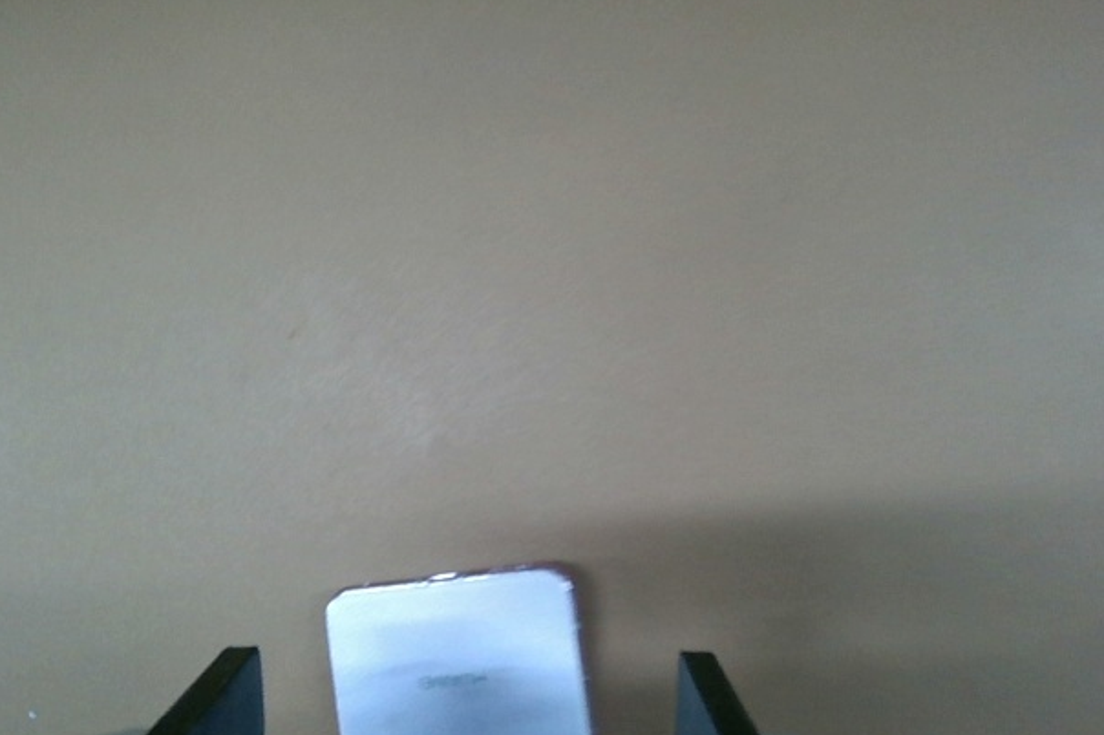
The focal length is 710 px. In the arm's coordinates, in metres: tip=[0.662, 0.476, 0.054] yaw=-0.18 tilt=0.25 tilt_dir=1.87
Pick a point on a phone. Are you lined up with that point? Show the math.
Phone: at (465, 719)
Going straight down, the gripper lands at: (503, 631)
Gap right in the image ≈ -0.011 m
Gap up in the image ≈ -0.026 m
Image right, in the arm's axes = (cos(yaw), sin(yaw)) = (cos(-0.18), sin(-0.18)) = (0.984, -0.179)
Image up, in the arm's axes = (-sin(yaw), cos(yaw)) = (0.179, 0.984)
Move = gap right × image right + gap up × image up = -0.011 × (0.984, -0.179) + (-0.026) × (0.179, 0.984) = (-0.015, -0.024) m
New position = tip + move = (0.662, 0.476) + (-0.015, -0.024) = (0.647, 0.452) m
Length of the move = √((-0.015)² + (-0.024)²) = 0.028 m
Lined up (within 0.02 m)? 0.028 ≥ 0.02, so no
